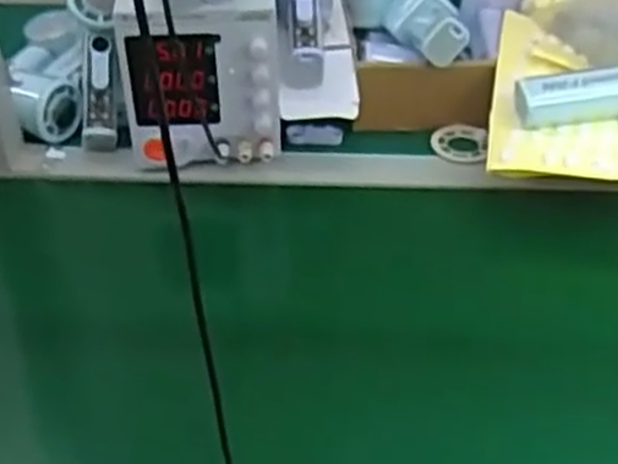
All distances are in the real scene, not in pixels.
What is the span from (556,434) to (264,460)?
0.954 ft

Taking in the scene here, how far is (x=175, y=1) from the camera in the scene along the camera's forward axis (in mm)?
669

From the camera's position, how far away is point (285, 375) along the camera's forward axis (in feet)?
2.849

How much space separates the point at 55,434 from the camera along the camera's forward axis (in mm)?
943

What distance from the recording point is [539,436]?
870mm

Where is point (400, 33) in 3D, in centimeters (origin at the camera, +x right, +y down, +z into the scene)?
(9.0, -19.4, 85.2)

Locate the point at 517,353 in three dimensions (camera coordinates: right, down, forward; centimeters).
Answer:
(20.9, 12.2, 87.4)

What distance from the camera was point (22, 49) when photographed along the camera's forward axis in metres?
0.847

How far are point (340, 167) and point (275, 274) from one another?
0.138 meters

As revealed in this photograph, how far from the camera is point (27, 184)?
32.38 inches

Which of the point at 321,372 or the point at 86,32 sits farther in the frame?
the point at 321,372

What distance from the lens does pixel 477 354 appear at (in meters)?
0.880

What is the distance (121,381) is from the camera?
0.917 metres

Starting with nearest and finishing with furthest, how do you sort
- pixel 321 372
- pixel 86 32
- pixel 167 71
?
1. pixel 167 71
2. pixel 86 32
3. pixel 321 372

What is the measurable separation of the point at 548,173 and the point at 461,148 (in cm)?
14.2

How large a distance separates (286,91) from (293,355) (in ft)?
0.878

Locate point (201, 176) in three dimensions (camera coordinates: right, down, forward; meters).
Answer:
(-0.094, -0.048, 0.763)

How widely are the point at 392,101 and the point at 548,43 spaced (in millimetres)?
157

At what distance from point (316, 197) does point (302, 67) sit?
13.2cm

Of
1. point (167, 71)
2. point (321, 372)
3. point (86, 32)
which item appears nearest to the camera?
point (167, 71)

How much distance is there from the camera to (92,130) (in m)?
0.781

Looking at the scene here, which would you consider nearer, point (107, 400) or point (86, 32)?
point (86, 32)

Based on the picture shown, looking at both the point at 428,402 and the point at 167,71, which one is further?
the point at 428,402
